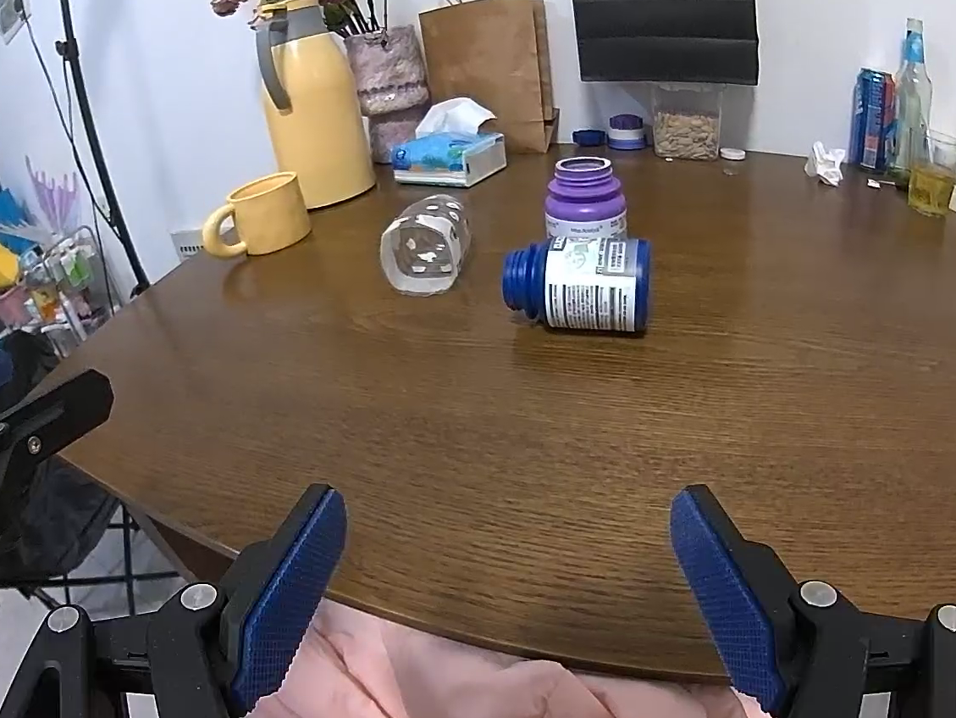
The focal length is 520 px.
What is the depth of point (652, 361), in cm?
33.5
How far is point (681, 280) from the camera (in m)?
0.418
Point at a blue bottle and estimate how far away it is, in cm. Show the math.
Location: (566, 284)
Edge pixels: (502, 284), (648, 285)
Apparent size = sqrt((648 - 502)**2 + (285 - 284)**2) = 146 px
Actual size ~ 9.8 cm
Distance = focal length * actual size / apparent size = 520 * 9.8 / 146 = 34.9 cm
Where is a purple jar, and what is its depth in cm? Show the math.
Location: (584, 203)
Edge pixels: (546, 197), (624, 197)
Apparent size = 624 - 546 = 78 px
Actual size ~ 5.9 cm
Distance = focal length * actual size / apparent size = 520 * 5.9 / 78 = 39.3 cm
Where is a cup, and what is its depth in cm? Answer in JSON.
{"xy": [269, 211], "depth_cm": 55.6}
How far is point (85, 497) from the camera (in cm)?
76.1
